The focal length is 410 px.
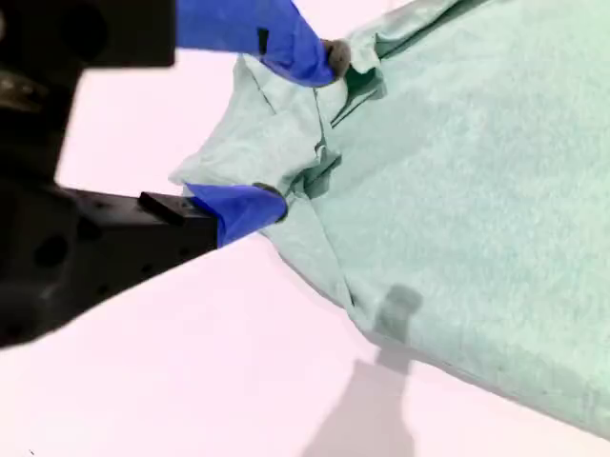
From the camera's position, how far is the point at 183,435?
211 mm

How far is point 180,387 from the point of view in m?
0.23

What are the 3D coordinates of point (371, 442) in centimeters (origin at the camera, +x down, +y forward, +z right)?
(9.2, 15.7, 1.7)

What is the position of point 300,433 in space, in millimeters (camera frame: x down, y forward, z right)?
(99, 175, -11)

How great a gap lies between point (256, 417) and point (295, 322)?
0.160 ft

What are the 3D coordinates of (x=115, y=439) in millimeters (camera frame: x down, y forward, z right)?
(135, 236, -118)

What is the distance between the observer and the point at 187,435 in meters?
0.21

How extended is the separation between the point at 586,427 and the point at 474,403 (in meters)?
0.03

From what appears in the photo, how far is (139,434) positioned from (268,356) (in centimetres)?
9.2

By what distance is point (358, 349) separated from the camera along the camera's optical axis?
0.18 metres

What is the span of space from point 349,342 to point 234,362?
71 mm

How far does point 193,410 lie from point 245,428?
0.126 ft

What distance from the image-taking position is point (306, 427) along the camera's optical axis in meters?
0.17

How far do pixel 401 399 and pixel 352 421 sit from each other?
0.02 metres

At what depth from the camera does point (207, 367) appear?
8.89 inches

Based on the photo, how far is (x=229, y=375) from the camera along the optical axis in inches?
8.43

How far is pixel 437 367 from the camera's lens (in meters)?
0.16

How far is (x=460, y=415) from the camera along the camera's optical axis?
14.4 cm
